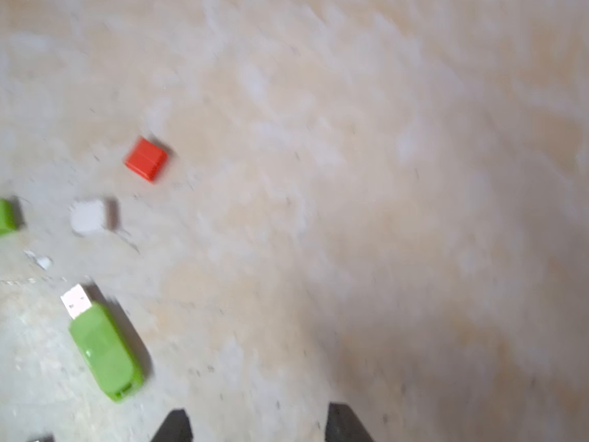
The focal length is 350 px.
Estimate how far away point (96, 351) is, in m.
0.165
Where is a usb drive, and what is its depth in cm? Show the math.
Location: (113, 366)
Edges: (70, 289), (129, 393)
Size in the image = sqrt((129 - 70)^2 + (393 - 289)^2) = 120 px
Real size: about 5.6 cm
Depth = focal length * real size / size in the image = 350 * 5.6 / 120 = 16.3 cm
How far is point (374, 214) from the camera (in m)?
0.182
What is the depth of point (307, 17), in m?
0.200
